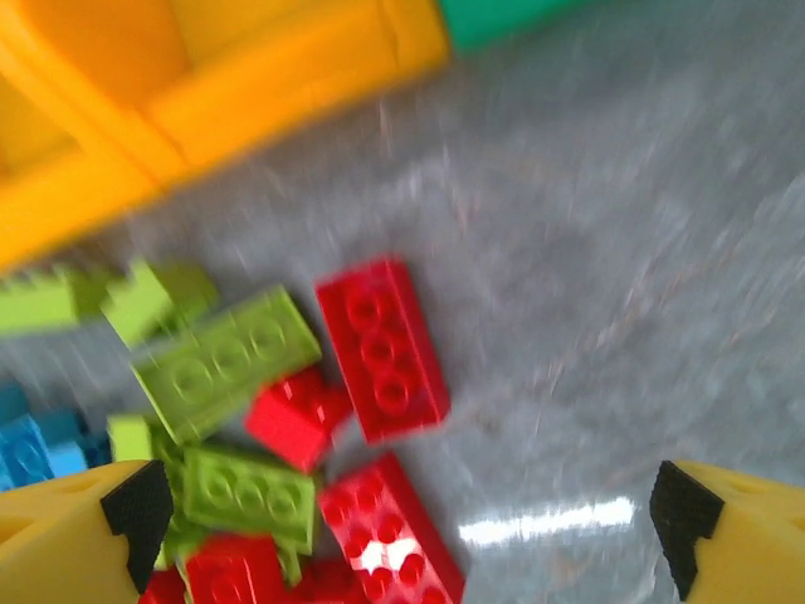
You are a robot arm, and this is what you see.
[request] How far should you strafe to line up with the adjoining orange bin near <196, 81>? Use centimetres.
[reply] 7.2 cm to the left
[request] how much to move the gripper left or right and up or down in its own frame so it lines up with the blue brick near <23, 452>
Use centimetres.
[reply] 18.8 cm to the left / 10.0 cm down
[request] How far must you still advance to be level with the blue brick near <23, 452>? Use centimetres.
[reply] 11.3 cm
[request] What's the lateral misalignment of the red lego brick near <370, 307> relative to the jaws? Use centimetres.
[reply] 1.5 cm to the left
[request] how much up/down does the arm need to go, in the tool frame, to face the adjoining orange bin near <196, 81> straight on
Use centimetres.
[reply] 6.6 cm up
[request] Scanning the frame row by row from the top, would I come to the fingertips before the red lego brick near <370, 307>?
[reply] no
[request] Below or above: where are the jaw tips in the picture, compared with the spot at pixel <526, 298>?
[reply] below
